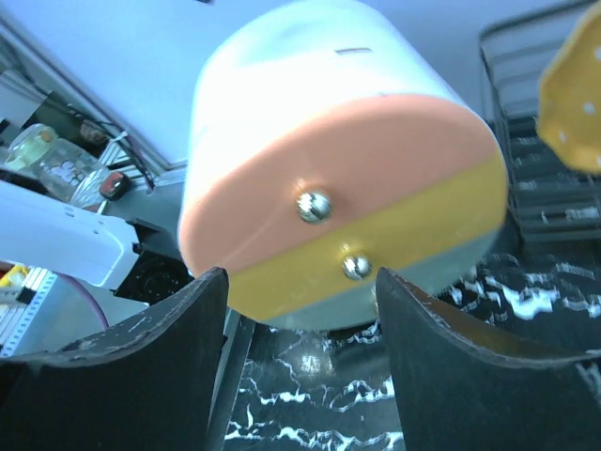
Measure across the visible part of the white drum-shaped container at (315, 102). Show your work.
Real size ≈ 26.9 cm
Opposite edges: (208, 60), (427, 290)
Size in pixels = √((427 - 208)² + (290 - 60)²) = 318 px
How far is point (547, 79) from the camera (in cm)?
28.9
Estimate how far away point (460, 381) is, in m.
0.068
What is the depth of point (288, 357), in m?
0.403
